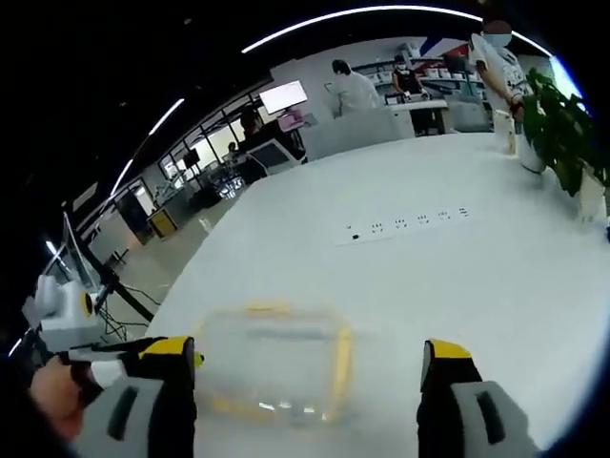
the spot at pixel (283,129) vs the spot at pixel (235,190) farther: spot at pixel (235,190)
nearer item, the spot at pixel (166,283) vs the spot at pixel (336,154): spot at pixel (336,154)
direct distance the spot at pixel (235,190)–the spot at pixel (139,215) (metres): 3.11
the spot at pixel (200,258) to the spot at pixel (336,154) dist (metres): 0.70
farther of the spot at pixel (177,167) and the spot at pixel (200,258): spot at pixel (177,167)
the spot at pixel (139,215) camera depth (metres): 4.17
